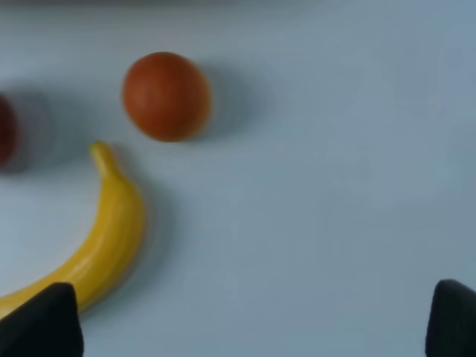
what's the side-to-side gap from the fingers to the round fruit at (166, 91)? left: 1.9 inches
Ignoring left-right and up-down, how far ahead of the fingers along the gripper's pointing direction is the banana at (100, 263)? 7.5 inches
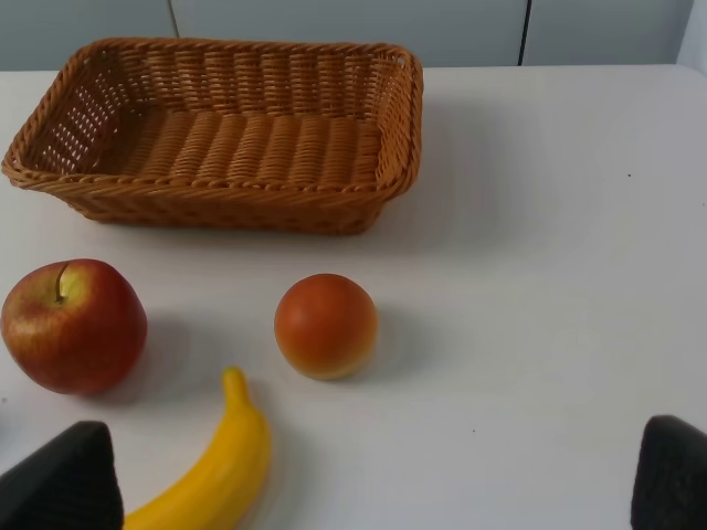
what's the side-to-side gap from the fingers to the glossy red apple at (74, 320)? left: 6.0 inches
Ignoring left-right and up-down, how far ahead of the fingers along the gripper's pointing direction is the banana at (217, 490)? 7.1 inches
